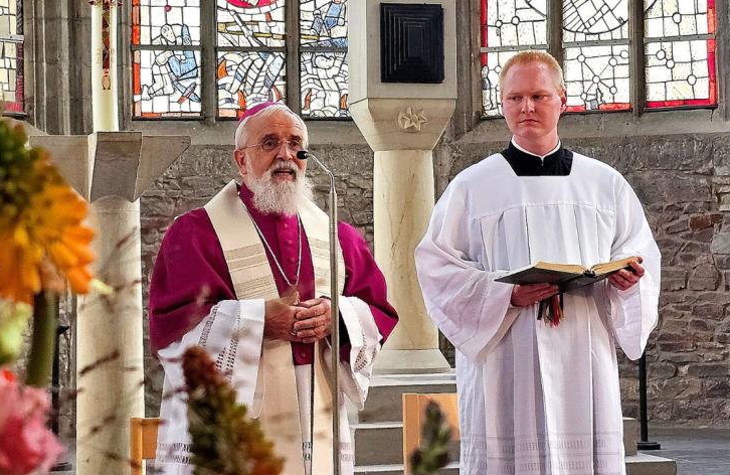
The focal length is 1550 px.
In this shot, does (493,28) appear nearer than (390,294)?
No

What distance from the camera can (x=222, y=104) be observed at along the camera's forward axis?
13.5 m

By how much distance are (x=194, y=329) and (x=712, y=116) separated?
9975mm

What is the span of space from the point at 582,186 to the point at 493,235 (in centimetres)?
29

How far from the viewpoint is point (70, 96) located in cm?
1285

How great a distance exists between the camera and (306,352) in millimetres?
4179

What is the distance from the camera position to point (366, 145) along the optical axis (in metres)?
13.4

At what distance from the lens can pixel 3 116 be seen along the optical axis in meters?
0.77

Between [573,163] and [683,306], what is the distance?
29.8 feet

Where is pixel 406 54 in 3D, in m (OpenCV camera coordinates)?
(0.23, -1.01, 8.60)

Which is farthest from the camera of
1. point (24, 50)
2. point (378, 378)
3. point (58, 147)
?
point (24, 50)

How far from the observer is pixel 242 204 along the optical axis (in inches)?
169

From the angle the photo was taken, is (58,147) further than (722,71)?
No

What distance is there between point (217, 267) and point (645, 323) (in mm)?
1177

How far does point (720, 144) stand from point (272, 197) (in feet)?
31.4

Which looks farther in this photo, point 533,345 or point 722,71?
point 722,71

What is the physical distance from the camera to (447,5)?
28.2 feet

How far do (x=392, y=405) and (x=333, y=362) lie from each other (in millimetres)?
6162

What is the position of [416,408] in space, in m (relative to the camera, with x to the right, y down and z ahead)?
(0.15, 0.50, 4.55)

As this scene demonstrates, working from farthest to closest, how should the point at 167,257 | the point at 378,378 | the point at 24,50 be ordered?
the point at 24,50 > the point at 378,378 > the point at 167,257

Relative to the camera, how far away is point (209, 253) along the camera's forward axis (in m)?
4.18

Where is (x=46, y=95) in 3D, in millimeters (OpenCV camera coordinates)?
(-2641, -1182, 12789)

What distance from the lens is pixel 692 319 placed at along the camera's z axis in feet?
43.4
